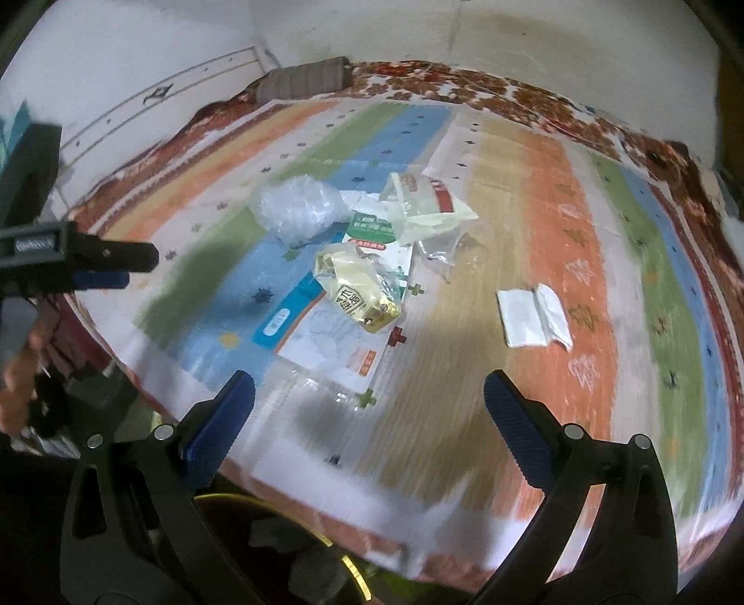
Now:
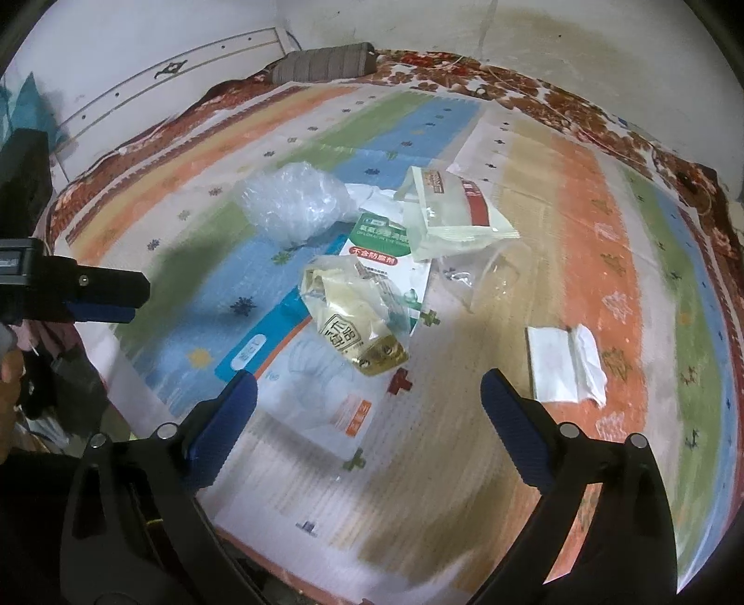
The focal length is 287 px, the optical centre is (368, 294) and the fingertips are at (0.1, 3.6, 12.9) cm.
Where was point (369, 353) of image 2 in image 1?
[371, 312]
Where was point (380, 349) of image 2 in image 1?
[379, 308]
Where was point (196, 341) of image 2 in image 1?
[225, 326]
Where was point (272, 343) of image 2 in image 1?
[294, 314]
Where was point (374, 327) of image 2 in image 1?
[372, 291]
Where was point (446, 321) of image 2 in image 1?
[429, 290]
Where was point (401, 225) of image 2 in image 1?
[386, 220]
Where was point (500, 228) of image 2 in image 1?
[461, 212]
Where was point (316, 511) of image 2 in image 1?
[341, 443]
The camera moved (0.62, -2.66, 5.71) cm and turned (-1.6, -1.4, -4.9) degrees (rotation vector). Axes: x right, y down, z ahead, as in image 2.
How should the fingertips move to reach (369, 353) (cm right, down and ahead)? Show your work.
Match in image 1: (371, 312)
Lens distortion: small
Corrected for the turn = (371, 312) rotated by (1.6, 1.4, 4.9) degrees = (377, 304)
Shift in y = 304 - 353 = -49 px
Pixels from centre = 304 - 294 = 10 px
Depth = (focal length × move down - pixels from centre × move ahead) / shift = (287 × (-2.66) - 10 × 5.71) / (-49) = (-763.42 - 57.1) / (-49) = -820.52 / (-49) = 16.7 cm
Right of the camera = (x - centre x) × depth / focal length = (369 - 368) × 16.7 / 287 = 0.1 cm
Down from the camera = (y - centre y) × depth / focal length = (353 - 294) × 16.7 / 287 = 3.4 cm
From the fingertips = (right, down, depth) - fingertips = (0.1, 3.4, 16.7) - (0.1, 3.6, 12.9) = (0.0, -0.2, 3.8) cm
Is that point where the fingertips would close? no
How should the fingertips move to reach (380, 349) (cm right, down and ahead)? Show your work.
Match in image 1: (379, 308)
Lens distortion: small
Corrected for the turn = (379, 308) rotated by (1.6, 1.4, 4.9) degrees = (385, 301)
Shift in y = 301 - 349 = -48 px
Pixels from centre = 301 - 294 = 7 px
Depth = (focal length × move down - pixels from centre × move ahead) / shift = (287 × (-2.66) - 7 × 5.71) / (-48) = (-763.42 - 39.97) / (-48) = -803.39 / (-48) = 16.7 cm
Right of the camera = (x - centre x) × depth / focal length = (380 - 368) × 16.7 / 287 = 0.7 cm
Down from the camera = (y - centre y) × depth / focal length = (349 - 294) × 16.7 / 287 = 3.2 cm
From the fingertips = (right, down, depth) - fingertips = (0.7, 3.2, 16.7) - (0.1, 3.6, 12.9) = (0.6, -0.4, 3.8) cm
Is that point where the fingertips would close? no
